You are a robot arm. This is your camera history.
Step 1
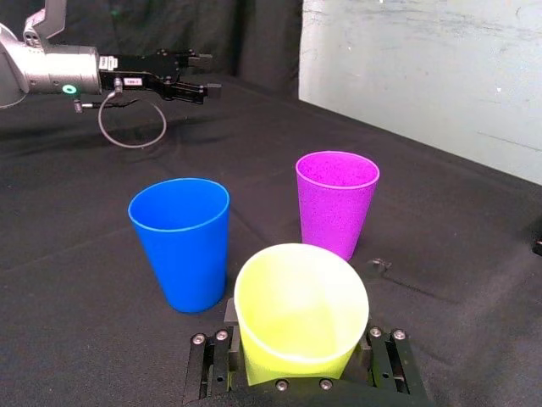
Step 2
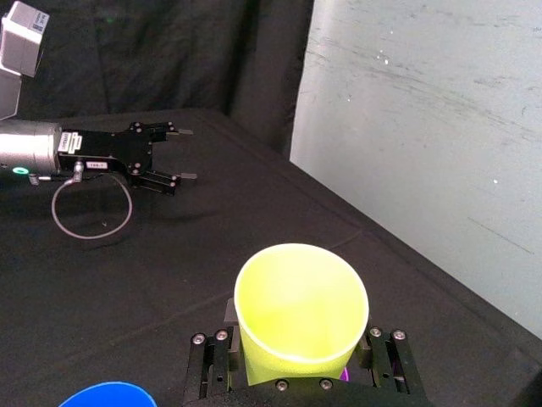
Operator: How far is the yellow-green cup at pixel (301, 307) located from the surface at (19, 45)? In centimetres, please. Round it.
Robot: 29
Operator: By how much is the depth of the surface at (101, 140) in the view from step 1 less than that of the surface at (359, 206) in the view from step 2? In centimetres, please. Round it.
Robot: 39
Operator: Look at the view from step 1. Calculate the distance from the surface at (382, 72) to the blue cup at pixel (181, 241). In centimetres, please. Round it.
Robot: 79
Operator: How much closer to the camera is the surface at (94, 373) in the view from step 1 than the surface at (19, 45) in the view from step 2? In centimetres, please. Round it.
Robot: 6
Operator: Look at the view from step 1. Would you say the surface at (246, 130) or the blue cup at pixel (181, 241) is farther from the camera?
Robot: surface at (246, 130)
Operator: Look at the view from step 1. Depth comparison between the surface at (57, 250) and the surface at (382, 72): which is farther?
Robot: surface at (382, 72)
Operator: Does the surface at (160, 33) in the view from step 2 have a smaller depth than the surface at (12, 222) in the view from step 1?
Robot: nope
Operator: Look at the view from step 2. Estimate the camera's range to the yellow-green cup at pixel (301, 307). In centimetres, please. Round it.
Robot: 18
